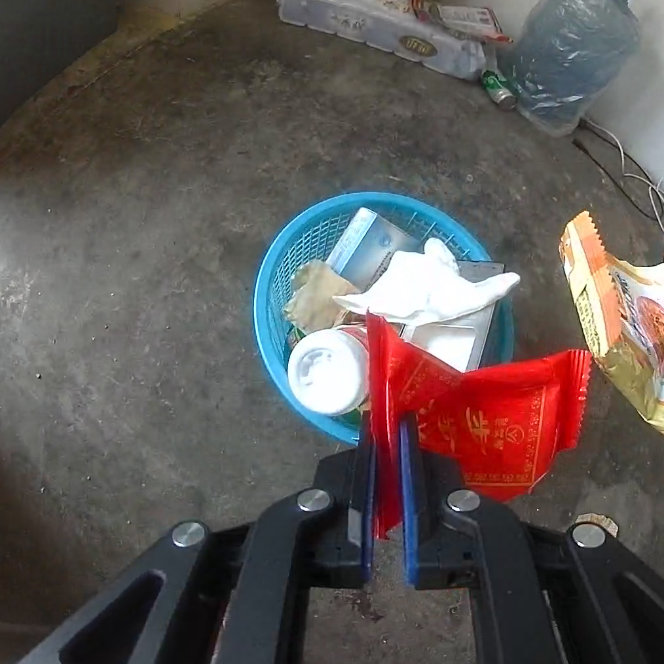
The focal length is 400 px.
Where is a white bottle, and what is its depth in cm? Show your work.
Location: (327, 373)
Endpoints: (328, 329), (328, 415)
Span in the image = 415 - 329 = 86 px
Real span ≈ 6.4 cm
Distance = focal length * real span / span in the image = 400 * 6.4 / 86 = 29.8 cm
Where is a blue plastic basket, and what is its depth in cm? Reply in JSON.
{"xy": [309, 238], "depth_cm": 38.2}
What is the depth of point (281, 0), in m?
0.67
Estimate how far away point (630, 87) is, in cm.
83.8
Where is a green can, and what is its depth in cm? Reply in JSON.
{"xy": [502, 95], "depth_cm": 81.0}
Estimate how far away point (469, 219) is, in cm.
70.1
